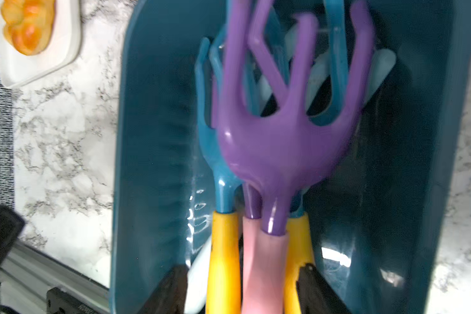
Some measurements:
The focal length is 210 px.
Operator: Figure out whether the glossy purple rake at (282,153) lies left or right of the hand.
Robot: That's right.
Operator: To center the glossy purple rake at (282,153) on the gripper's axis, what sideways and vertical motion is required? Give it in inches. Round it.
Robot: It's 1 in to the right and 2 in up.
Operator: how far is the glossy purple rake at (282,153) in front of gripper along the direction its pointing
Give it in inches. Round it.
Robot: About 1 in.
